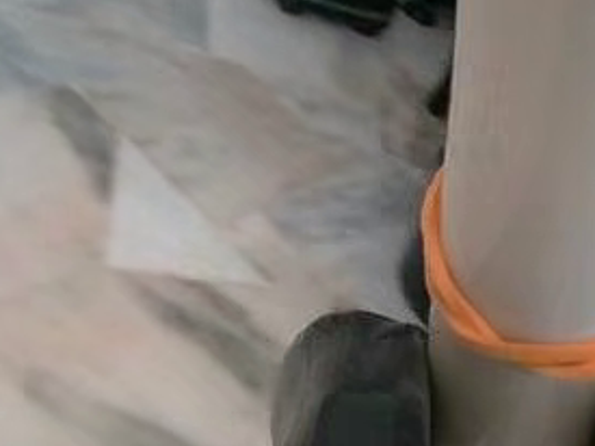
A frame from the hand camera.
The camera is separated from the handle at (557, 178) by 64 millimeters.
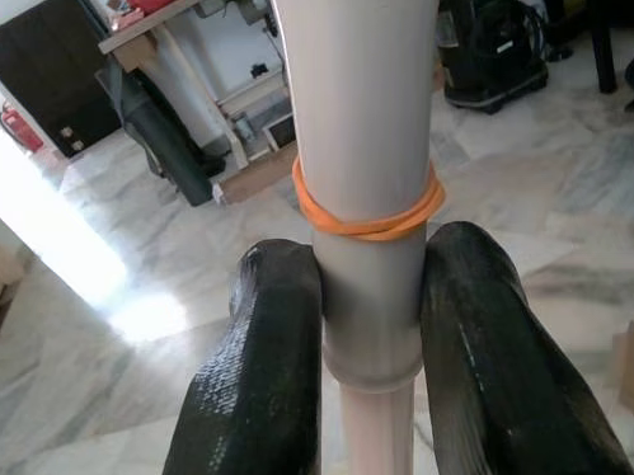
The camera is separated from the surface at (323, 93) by 70 millimeters.
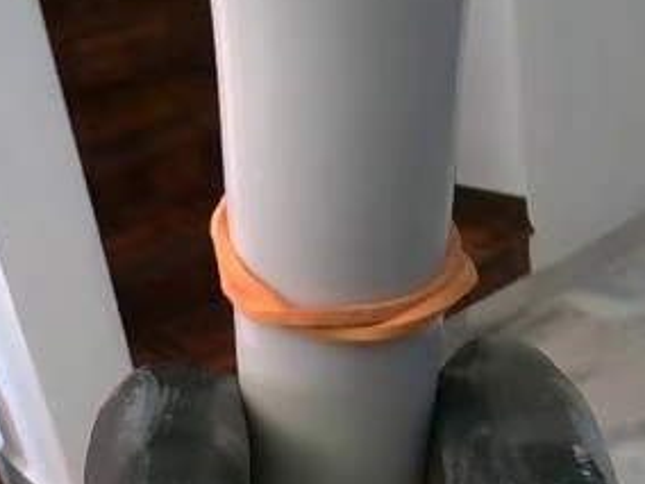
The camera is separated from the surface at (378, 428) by 86 millimeters.
